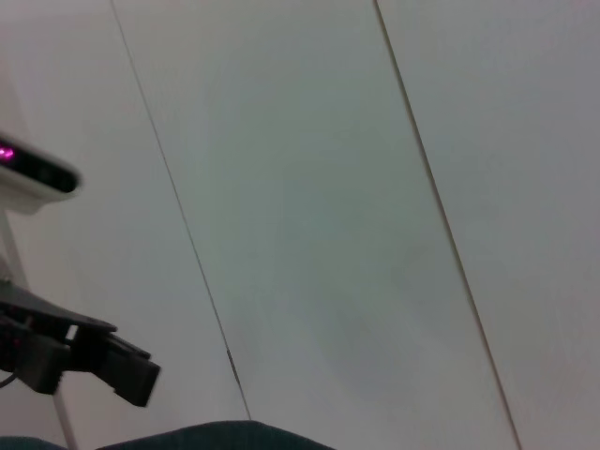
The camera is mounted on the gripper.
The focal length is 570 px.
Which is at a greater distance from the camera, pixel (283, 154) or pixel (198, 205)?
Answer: pixel (198, 205)
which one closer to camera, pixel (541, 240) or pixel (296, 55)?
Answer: pixel (541, 240)
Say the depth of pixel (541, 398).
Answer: 41.3 cm
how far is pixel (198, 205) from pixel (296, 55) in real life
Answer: 23.3 cm
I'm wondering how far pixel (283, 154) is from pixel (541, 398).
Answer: 30.0 cm
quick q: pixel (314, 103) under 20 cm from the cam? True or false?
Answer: false
